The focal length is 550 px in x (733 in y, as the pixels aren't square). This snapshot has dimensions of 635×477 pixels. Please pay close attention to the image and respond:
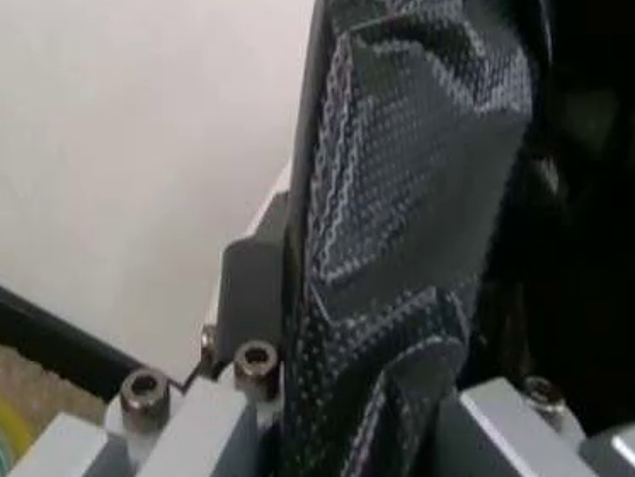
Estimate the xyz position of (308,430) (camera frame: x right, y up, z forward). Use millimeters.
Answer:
(-1, -22, 83)

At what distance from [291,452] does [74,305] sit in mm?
459

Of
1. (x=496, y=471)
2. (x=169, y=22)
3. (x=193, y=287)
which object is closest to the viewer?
(x=496, y=471)

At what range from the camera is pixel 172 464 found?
7.1cm

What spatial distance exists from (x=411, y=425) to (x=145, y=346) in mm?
469

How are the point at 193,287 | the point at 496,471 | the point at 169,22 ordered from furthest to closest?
1. the point at 193,287
2. the point at 169,22
3. the point at 496,471

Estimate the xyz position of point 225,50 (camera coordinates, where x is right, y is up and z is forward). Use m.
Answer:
(-0.067, 0.103, 0.396)

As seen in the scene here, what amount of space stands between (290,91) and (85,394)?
0.305m

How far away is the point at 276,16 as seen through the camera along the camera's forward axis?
0.389 metres

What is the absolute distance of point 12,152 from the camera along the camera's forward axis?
1.353 ft

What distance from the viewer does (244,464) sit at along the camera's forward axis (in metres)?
0.083

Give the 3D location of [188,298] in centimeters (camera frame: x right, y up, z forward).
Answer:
(-11.9, -4.2, 49.5)

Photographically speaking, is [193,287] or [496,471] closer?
[496,471]

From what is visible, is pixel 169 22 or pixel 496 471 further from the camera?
pixel 169 22

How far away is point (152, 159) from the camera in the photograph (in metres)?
0.429

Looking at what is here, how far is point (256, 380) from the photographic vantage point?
94 millimetres

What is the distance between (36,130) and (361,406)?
0.403 meters

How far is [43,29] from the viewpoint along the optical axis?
0.374 m

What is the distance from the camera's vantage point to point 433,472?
9.0 centimetres

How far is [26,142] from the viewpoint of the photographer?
0.410 meters

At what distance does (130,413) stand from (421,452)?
4.7 cm

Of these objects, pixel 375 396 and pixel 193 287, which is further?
pixel 193 287

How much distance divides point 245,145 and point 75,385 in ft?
0.844
